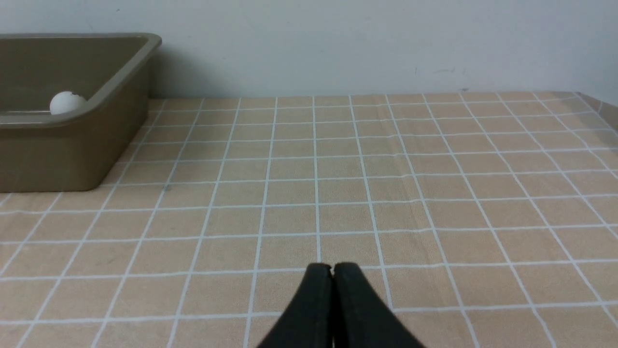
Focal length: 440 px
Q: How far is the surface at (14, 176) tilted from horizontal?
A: About 78°.
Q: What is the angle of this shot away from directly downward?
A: About 56°.
